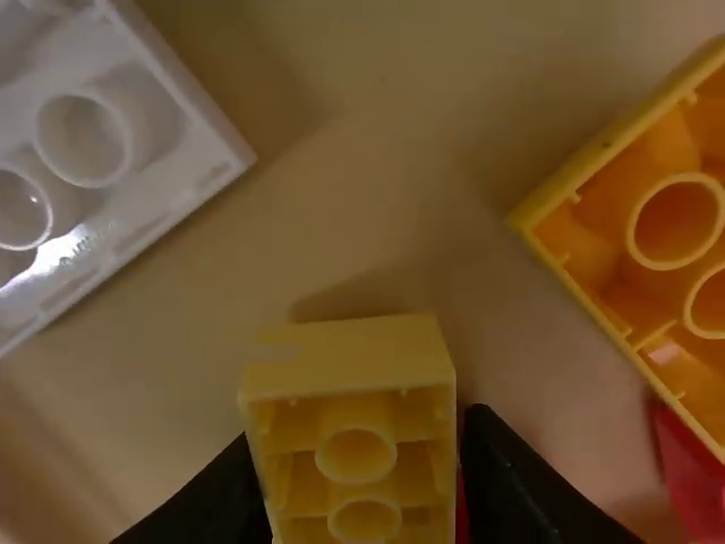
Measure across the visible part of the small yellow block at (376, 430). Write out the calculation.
Real size ≈ 3.3 cm
Edge pixels: (246, 434), (455, 428)
Size in the image = √((455 - 246)² + (434 - 428)²) = 209 px
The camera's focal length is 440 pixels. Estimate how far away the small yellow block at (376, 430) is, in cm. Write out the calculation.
Depth = focal length · real size / size in the image = 440 · 3.3 / 209 = 6.9 cm
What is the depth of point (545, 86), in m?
0.073
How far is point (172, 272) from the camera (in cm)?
8.3
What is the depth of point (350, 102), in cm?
7.3
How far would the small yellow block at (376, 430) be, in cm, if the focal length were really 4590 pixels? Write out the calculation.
Depth = focal length · real size / size in the image = 4590 · 3.3 / 209 = 72.5 cm
